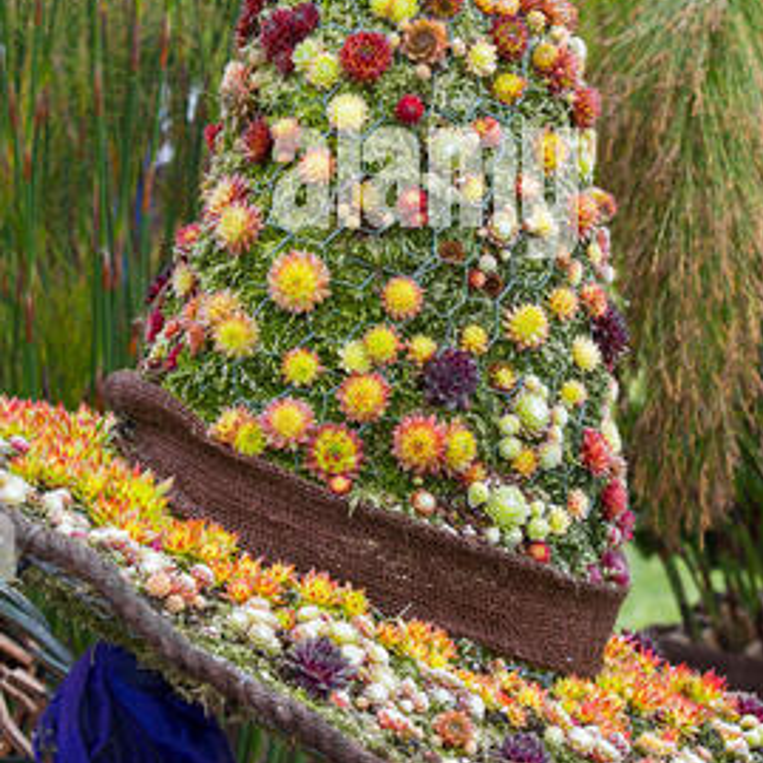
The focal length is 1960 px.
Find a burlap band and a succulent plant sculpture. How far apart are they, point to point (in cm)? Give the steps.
Burlap band: pixel (367, 543), depth ≈ 140.4 cm
Succulent plant sculpture: pixel (418, 86), depth ≈ 147.1 cm
Offset in the image plane ≈ 33.4 cm
Depth offset = 147.1 - 140.4 = 6.7 cm
Straight-line distance = √(offset in the image plane² + depth offset²) = √(33.4² + 6.7²) = 34.1 cm
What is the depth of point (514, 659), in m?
1.43
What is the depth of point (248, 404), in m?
1.43
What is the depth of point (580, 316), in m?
1.52
